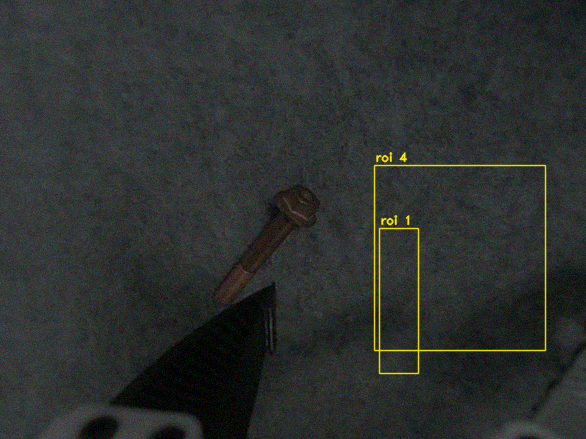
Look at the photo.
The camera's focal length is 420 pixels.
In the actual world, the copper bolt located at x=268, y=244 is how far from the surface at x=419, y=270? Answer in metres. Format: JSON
{"answer_m": 0.068}
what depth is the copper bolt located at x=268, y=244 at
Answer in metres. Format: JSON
{"answer_m": 0.189}
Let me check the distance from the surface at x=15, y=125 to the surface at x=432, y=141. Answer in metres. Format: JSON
{"answer_m": 0.195}
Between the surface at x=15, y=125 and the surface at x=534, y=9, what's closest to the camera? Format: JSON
{"answer": "surface at x=534, y=9"}
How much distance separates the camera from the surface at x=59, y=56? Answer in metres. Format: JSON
{"answer_m": 0.189}
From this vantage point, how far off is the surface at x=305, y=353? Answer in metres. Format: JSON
{"answer_m": 0.217}
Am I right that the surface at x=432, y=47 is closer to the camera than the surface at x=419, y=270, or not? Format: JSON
{"answer": true}
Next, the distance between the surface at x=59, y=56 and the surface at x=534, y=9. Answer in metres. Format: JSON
{"answer_m": 0.192}
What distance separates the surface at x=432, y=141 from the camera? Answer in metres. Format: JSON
{"answer_m": 0.167}
